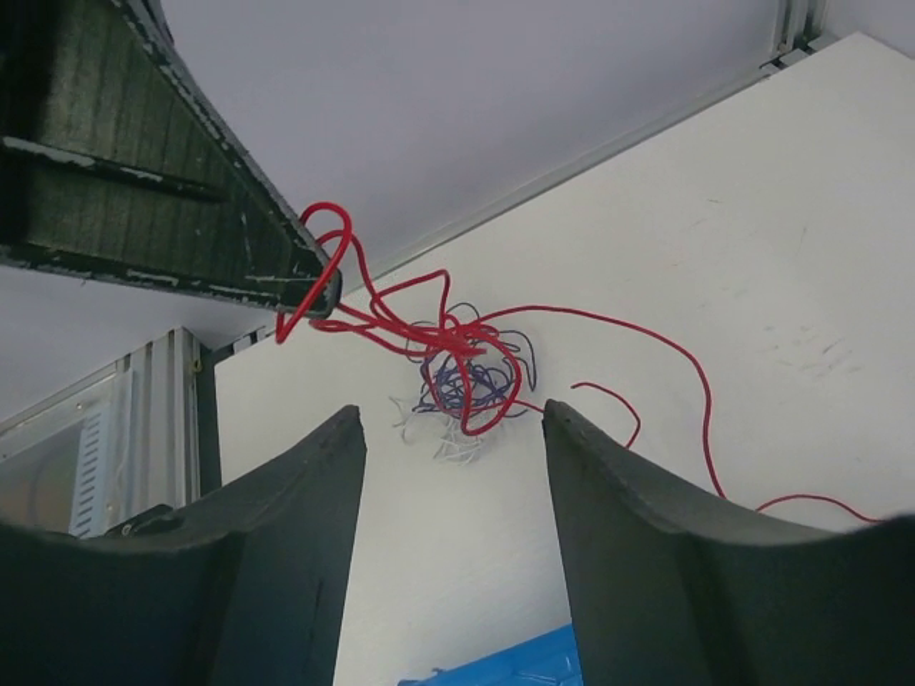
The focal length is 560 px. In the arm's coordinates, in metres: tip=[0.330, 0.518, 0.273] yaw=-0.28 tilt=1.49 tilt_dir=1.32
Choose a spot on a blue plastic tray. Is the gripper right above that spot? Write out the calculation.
Blue plastic tray: pixel (545, 660)
Where the gripper would land: (588, 596)
Offset right in the image ~ -0.009 m
Offset up in the image ~ -0.044 m
Image right, in the arm's axes = (cos(yaw), sin(yaw)) = (cos(-0.28), sin(-0.28)) = (0.961, -0.276)
Image up, in the arm's axes = (-sin(yaw), cos(yaw)) = (0.276, 0.961)
Move = offset right * image right + offset up * image up = -0.009 * (0.961, -0.276) + (-0.044) * (0.276, 0.961) = (-0.021, -0.040) m
New position = tip + move = (0.330, 0.518) + (-0.021, -0.040) = (0.309, 0.478) m
Distance to move = sqrt((-0.021)**2 + (-0.040)**2) = 0.045 m
Lined up (within 0.02 m)? 0.045 >= 0.02, so no
